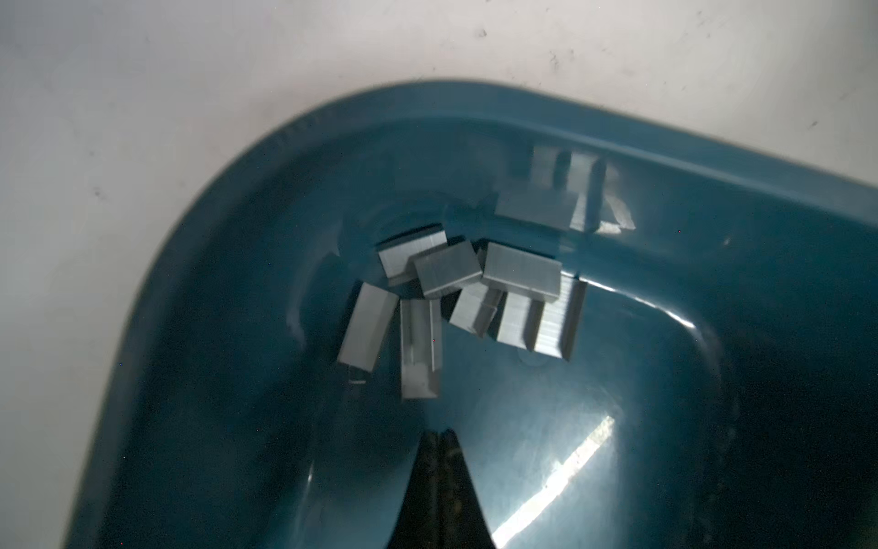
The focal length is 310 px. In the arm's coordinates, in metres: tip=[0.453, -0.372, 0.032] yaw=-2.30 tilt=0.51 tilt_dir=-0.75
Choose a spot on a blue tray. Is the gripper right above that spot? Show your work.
Blue tray: at (699, 433)
Where the gripper would land: (434, 427)
Error right in the picture ≈ 0.091 m
Error up in the picture ≈ -0.002 m
Picture right, in the arm's axes = (cos(yaw), sin(yaw)) = (cos(-2.30), sin(-2.30)) = (-0.666, -0.746)
Picture up, in the arm's axes = (-sin(yaw), cos(yaw)) = (0.746, -0.666)
Move = error right × picture right + error up × picture up = 0.091 × (-0.666, -0.746) + (-0.002) × (0.746, -0.666) = (-0.062, -0.067) m
New position = tip + move = (0.453, -0.372) + (-0.062, -0.067) = (0.391, -0.439) m
Distance to move = √((-0.062)² + (-0.067)²) = 0.091 m
Lined up (within 0.02 m)? 0.091 ≥ 0.02, so no
